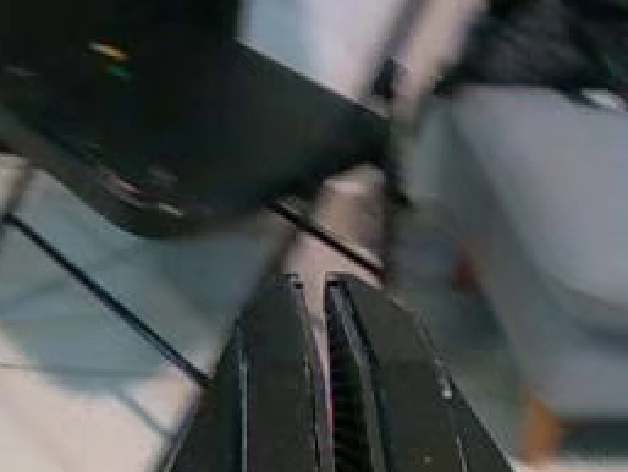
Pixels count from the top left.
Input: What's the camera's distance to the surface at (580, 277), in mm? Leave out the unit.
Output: 942
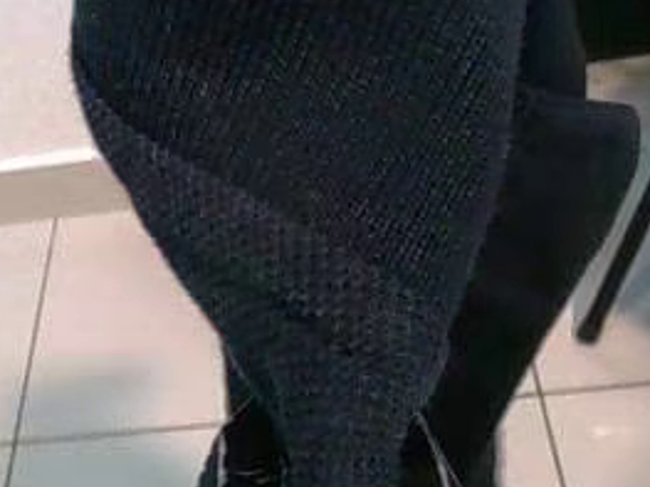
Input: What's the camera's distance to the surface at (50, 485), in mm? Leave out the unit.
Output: 896
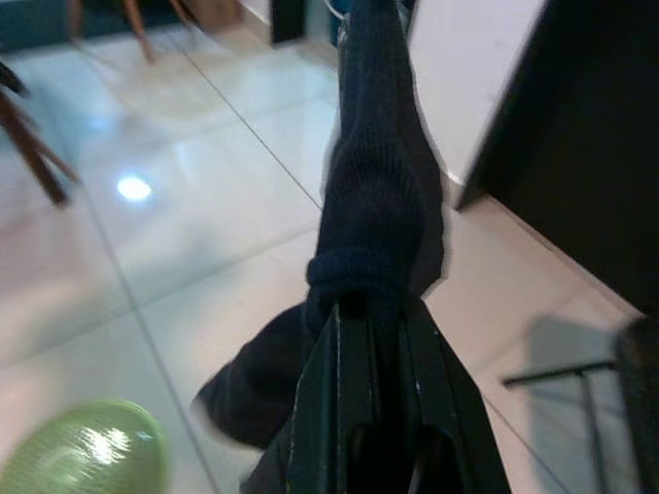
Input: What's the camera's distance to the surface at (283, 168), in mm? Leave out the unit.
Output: 1198
